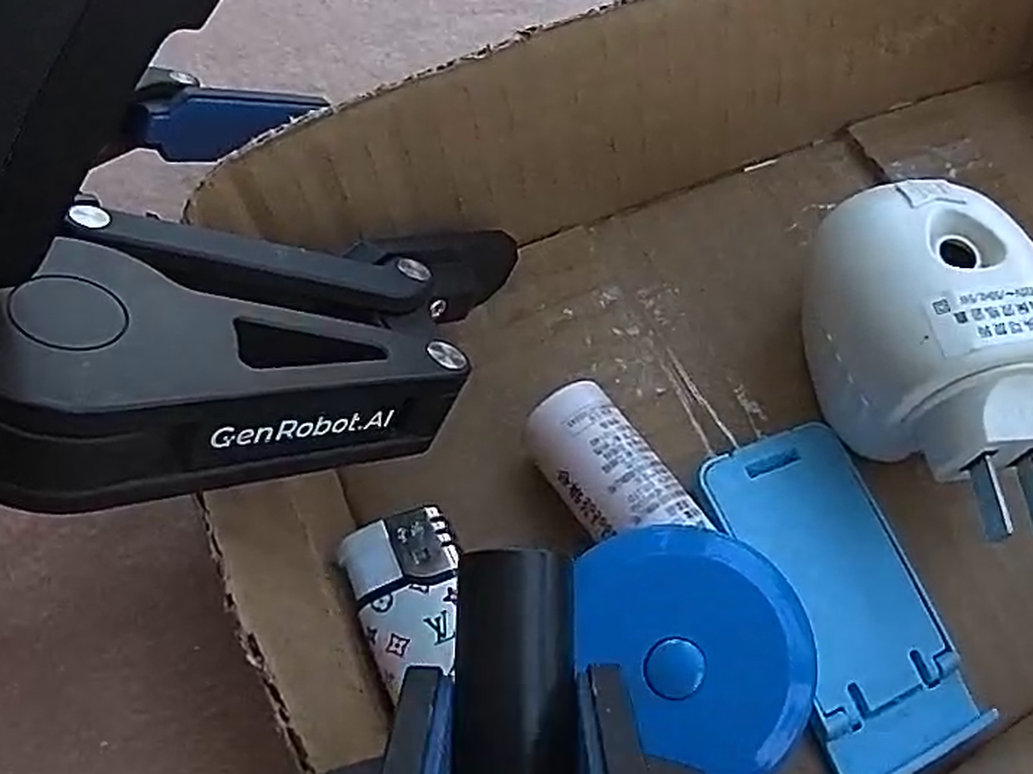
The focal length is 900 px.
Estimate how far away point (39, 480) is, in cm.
10.4
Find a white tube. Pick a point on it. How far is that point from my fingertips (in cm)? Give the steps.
Where the fingertips would meet: at (518, 711), depth ~ 12.9 cm
White tube: at (583, 439), depth ~ 17.5 cm
Forward = object depth - fingertip depth = 17.5 - 12.9 = 4.6 cm
Right of the fingertips ~ 1.3 cm
Down from the fingertips ~ -4.1 cm
Total distance = sqrt(forward**2 + right**2 + down**2) = sqrt(4.6**2 + 1.3**2 + (-4.1)**2) = 6.3 cm
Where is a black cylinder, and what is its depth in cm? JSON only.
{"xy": [510, 681], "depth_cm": 11.4}
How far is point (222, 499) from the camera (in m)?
0.139
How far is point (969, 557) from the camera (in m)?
0.180
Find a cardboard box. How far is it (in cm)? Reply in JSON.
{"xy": [664, 151], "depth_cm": 21.2}
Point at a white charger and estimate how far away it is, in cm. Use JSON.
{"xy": [945, 348], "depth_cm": 14.6}
